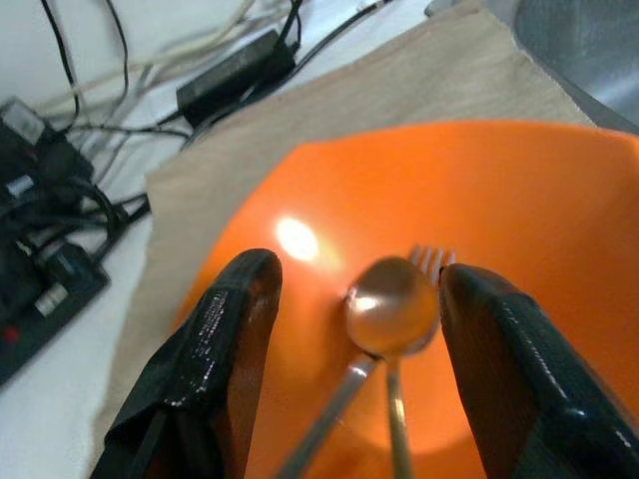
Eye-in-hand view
- Camera-to-metal spoon seen at <384, 310> range?
- The distance between the lens and the metal spoon seen at <384, 310> is 185 mm.
- Camera-to-point at <456, 75> range?
- The distance between the lens and the point at <456, 75> is 305 mm.
- Camera-to-point at <198, 94> range?
- The distance between the lens and the point at <198, 94> is 424 mm.
- Camera-to-fork seen at <431, 259> range?
- The distance between the lens and the fork seen at <431, 259> is 197 mm.
- Camera-to-point at <324, 260> range?
- The distance between the lens and the point at <324, 260> is 216 mm.
- Camera-to-point at <250, 397> range?
- The distance between the lens and the point at <250, 397> is 73 mm.
